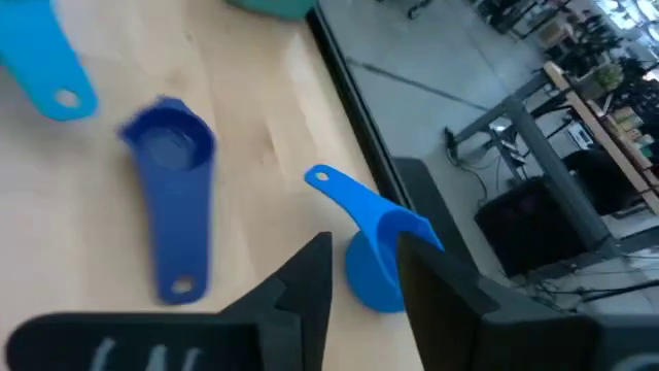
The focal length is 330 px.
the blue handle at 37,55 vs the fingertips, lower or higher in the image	higher
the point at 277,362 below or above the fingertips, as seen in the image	below
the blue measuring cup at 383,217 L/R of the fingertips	right
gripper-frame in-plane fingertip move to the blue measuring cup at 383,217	right 28 mm, down 53 mm
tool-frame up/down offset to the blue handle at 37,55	up 60 mm
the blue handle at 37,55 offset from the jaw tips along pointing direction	86 mm
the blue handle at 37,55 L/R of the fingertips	left
